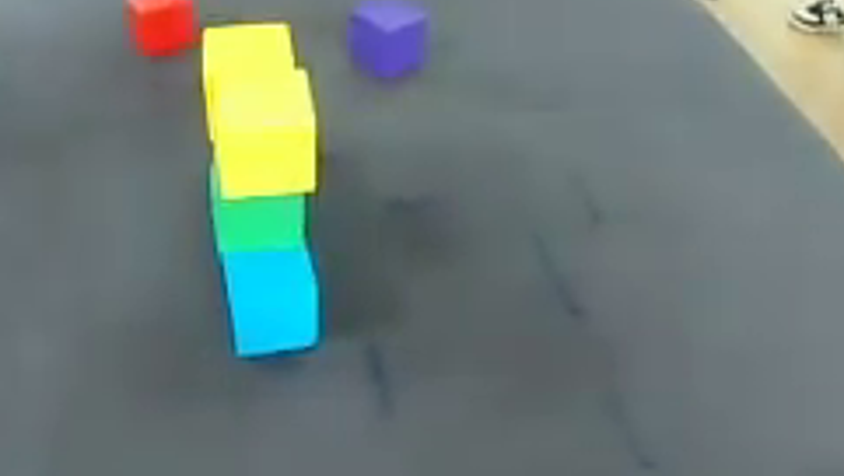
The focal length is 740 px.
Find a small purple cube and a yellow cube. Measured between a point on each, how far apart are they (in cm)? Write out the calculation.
Small purple cube: pixel (390, 33), depth ~ 37.4 cm
Yellow cube: pixel (267, 113), depth ~ 21.8 cm
Gap across the image ~ 8.6 cm
Depth gap = 37.4 - 21.8 = 15.6 cm
Distance = sqrt(gap across the image**2 + depth gap**2) = sqrt(8.6**2 + 15.6**2) = 17.8 cm
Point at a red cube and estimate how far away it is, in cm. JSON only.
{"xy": [166, 26], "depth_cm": 39.6}
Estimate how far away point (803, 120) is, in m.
0.378
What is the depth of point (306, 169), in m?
0.228
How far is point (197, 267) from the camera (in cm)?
29.6
